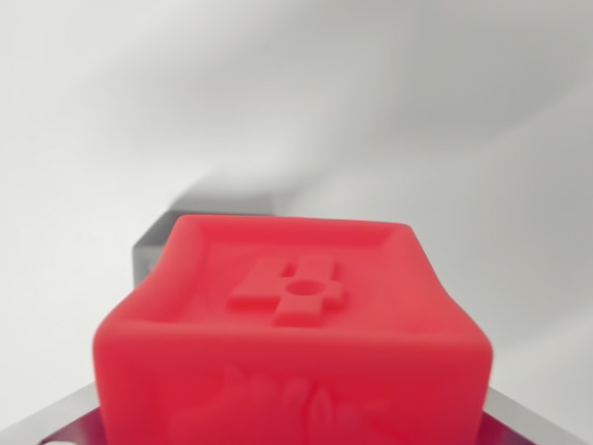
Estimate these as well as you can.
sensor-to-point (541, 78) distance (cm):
22
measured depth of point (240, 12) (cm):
22
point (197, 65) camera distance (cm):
22
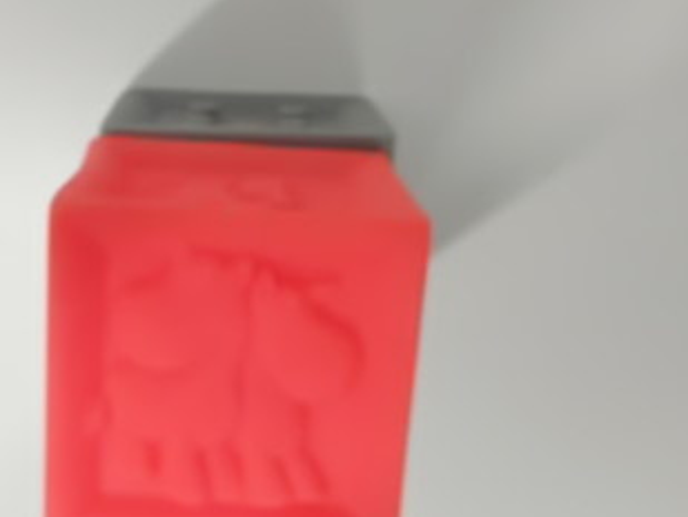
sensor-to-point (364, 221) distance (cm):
16
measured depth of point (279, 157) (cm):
20
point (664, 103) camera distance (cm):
27
